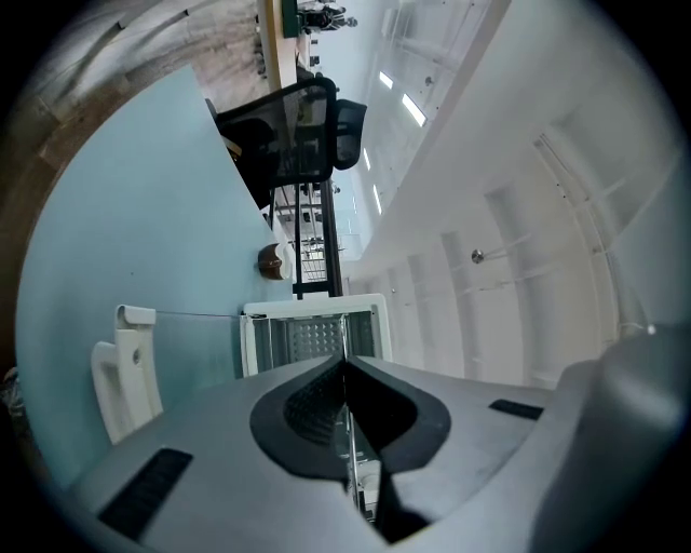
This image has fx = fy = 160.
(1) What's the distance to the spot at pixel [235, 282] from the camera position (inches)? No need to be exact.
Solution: 11
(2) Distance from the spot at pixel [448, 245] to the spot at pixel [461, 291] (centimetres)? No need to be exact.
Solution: 98
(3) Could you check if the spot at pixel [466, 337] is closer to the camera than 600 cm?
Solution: yep
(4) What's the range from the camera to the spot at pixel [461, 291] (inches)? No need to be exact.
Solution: 113
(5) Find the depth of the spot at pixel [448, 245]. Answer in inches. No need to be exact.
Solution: 121
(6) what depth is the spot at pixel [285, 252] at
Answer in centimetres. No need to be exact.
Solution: 42
